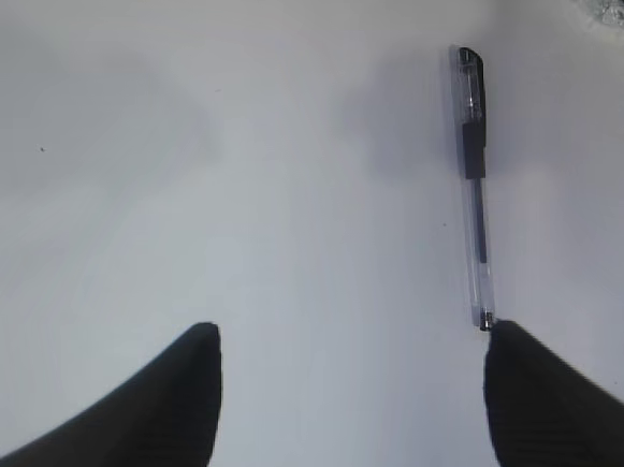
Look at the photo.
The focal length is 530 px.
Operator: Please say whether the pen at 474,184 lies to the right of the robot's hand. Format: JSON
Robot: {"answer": true}
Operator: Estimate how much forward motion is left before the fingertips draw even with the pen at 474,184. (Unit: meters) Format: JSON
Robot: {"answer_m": 0.173}
